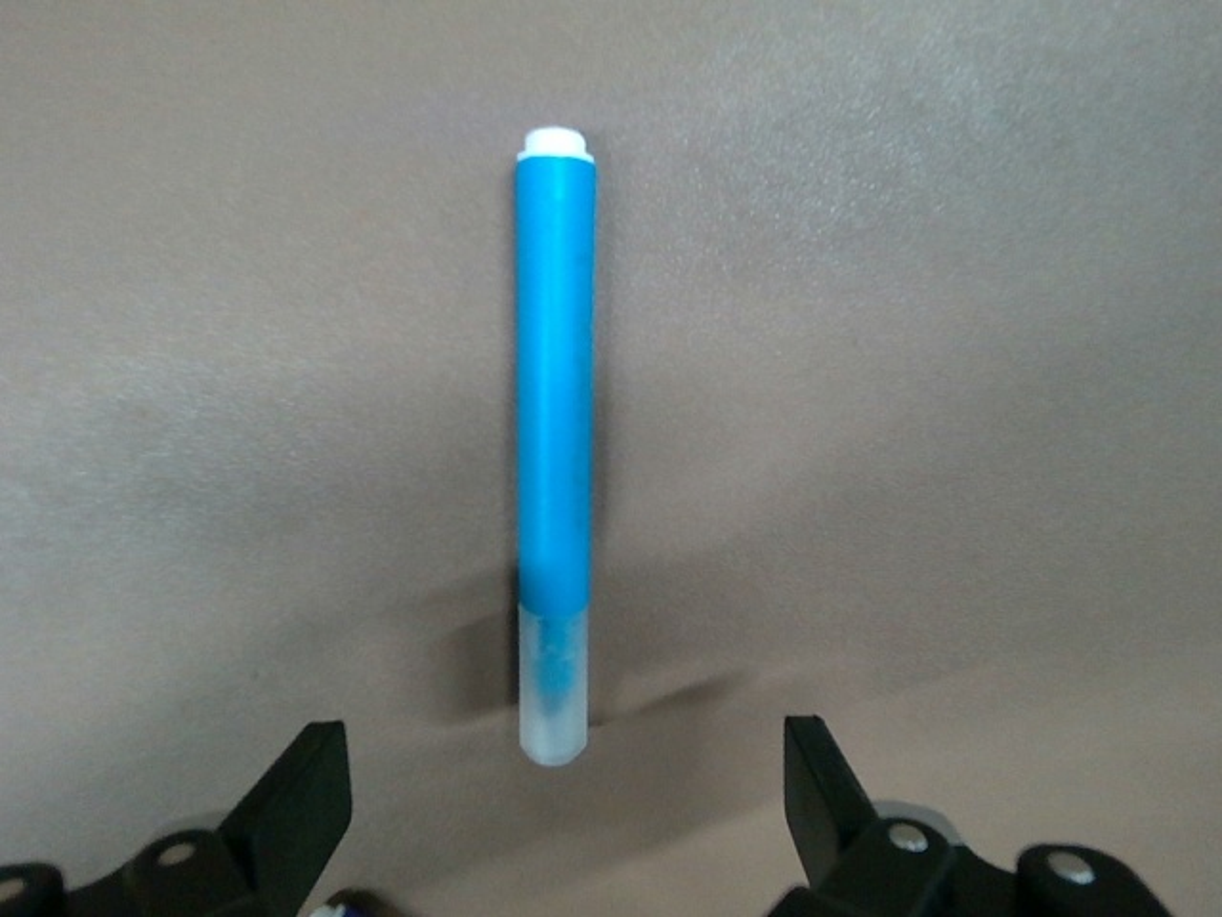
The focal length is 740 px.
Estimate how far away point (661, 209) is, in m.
0.152
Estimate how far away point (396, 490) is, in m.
0.161
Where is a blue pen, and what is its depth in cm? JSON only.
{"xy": [554, 163], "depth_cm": 13.6}
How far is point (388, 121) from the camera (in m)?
0.147
